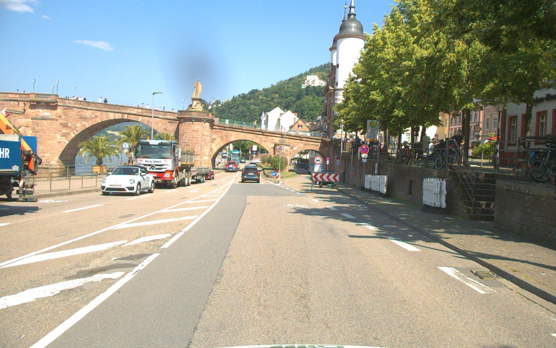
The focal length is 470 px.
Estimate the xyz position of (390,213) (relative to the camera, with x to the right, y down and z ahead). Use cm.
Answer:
(355, 132, 1541)

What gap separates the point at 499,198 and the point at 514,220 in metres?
0.92

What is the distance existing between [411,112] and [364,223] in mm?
11776

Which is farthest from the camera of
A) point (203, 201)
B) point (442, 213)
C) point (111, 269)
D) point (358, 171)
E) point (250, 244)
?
point (358, 171)

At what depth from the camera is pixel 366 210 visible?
54.6 ft

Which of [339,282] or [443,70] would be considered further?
[443,70]

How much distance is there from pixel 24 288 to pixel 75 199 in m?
14.9

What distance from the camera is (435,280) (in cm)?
632

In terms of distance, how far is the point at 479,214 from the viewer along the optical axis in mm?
13677

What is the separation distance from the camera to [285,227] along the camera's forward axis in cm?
1161

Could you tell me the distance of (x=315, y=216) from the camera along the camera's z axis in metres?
14.4

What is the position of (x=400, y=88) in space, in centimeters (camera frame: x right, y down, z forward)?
(578, -386, 2284)

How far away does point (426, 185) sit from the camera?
16990 millimetres

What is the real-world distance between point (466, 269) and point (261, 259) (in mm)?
3188

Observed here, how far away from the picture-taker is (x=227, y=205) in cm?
1754

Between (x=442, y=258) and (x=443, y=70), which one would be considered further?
(x=443, y=70)

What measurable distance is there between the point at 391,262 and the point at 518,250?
237 cm

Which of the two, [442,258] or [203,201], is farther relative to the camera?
[203,201]

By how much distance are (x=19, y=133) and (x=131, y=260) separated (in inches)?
351

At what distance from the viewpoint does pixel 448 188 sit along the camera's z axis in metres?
15.1

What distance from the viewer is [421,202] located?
62.1 feet

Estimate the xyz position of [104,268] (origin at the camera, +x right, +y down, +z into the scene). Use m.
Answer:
(-2.63, 1.36, 6.89)

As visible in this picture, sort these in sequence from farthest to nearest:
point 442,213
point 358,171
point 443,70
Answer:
point 358,171 → point 443,70 → point 442,213
